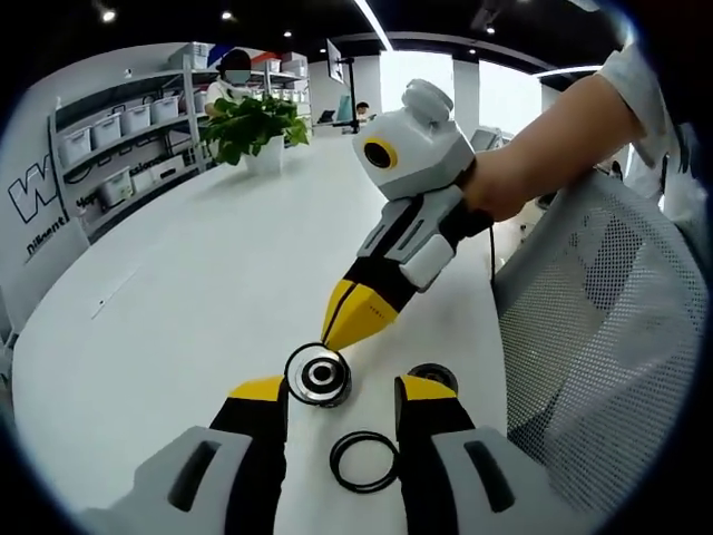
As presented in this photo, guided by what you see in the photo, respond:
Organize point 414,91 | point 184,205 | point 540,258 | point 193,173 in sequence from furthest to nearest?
point 193,173 → point 184,205 → point 540,258 → point 414,91

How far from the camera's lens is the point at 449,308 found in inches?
9.09

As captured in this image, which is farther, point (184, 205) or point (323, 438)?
point (184, 205)

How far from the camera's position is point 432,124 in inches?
5.10

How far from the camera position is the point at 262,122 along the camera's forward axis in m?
0.57

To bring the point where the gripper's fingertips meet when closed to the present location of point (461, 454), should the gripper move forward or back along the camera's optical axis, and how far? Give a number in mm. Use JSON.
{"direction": "back", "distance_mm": 68}

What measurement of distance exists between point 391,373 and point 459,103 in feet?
19.02

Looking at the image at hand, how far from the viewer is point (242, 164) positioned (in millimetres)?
953

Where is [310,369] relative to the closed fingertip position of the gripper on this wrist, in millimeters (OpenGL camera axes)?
(-36, -14, -47)

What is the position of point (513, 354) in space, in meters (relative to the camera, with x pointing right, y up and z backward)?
(0.163, -0.085, -0.191)

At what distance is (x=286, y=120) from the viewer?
0.61 metres

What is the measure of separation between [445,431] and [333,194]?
49.4cm

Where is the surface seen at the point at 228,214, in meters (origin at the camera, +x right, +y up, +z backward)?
(-0.275, 0.126, -0.459)

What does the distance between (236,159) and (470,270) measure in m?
0.73

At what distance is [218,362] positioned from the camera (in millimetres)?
183

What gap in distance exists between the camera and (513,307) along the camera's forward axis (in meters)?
0.23

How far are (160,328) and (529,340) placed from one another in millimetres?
412

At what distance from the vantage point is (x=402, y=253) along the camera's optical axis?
138 millimetres

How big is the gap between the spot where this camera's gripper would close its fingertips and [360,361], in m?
0.07

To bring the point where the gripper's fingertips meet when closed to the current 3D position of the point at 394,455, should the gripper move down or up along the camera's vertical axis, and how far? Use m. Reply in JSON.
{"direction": "down", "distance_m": 0.065}

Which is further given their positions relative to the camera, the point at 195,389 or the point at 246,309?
the point at 246,309

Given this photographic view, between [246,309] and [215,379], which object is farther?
[246,309]

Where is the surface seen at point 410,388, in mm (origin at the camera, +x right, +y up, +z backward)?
(25, -51, -93)

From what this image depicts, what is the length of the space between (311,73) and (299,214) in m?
5.94

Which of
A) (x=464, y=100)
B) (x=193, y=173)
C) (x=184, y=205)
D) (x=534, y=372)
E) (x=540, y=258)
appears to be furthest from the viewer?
(x=464, y=100)

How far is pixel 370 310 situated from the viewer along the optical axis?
0.14 m

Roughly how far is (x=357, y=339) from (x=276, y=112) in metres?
0.75
